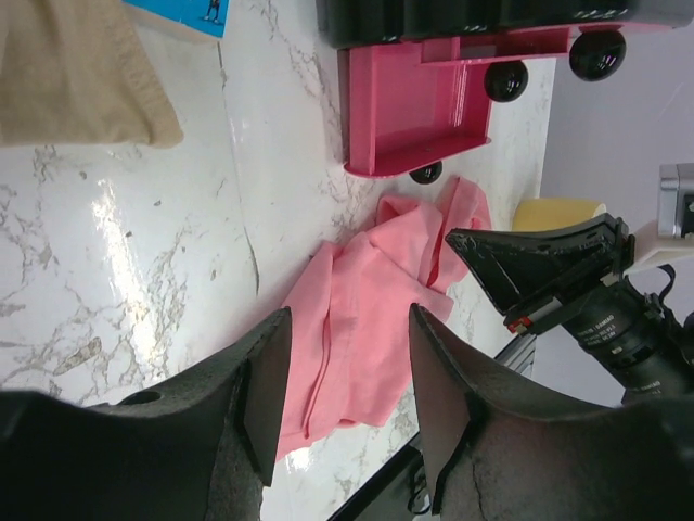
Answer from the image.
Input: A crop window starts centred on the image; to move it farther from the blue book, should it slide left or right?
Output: right
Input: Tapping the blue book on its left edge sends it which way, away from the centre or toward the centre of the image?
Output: toward the centre
